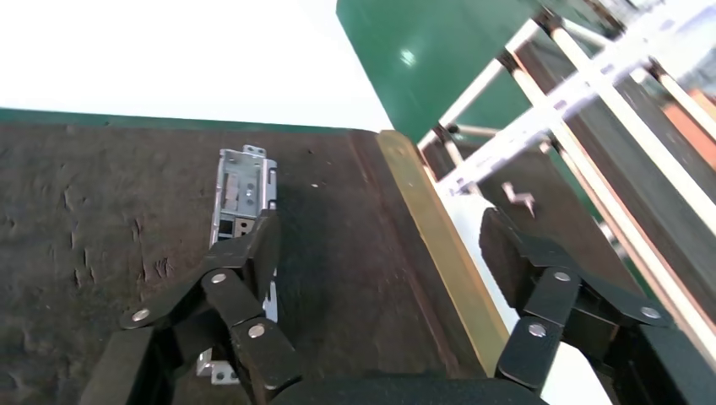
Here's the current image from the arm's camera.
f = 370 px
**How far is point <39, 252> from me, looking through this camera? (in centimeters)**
18.3 cm

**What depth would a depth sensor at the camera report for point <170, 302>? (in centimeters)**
10.1 cm

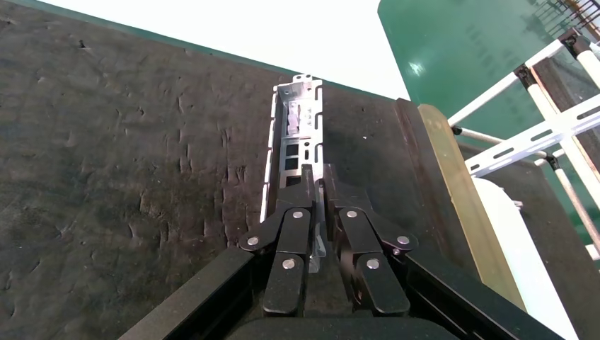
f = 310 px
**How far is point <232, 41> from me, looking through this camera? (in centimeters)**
37.5 cm

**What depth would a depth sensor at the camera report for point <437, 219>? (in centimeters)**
25.6 cm

